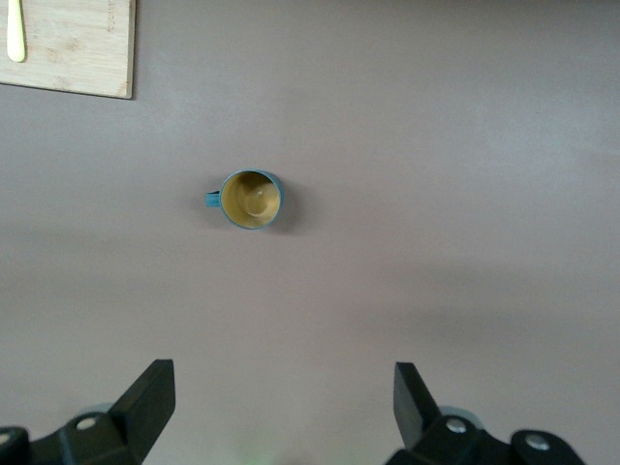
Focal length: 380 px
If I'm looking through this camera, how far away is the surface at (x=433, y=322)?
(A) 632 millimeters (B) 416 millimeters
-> A
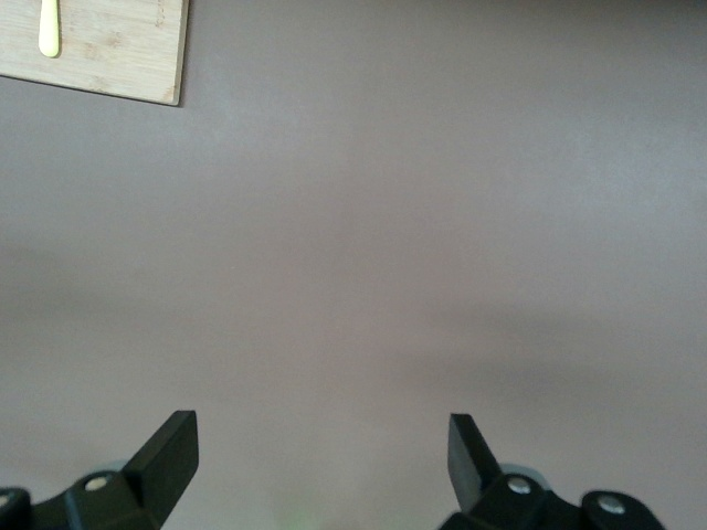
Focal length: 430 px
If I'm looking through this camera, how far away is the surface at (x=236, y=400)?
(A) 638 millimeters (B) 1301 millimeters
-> A
